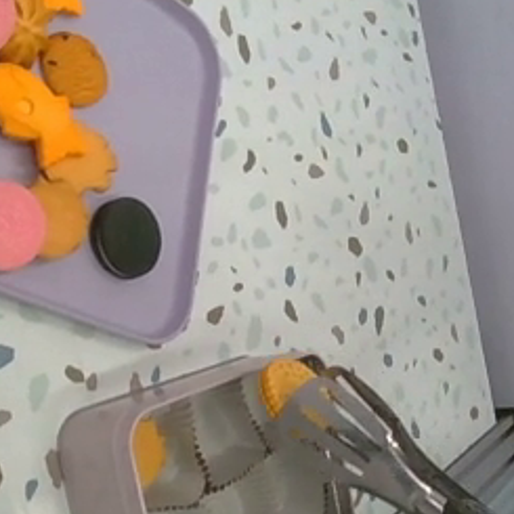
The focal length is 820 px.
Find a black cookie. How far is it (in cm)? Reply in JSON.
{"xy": [122, 233], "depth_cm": 46.6}
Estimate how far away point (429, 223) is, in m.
0.777
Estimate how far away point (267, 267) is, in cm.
58.7
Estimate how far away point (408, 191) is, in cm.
75.1
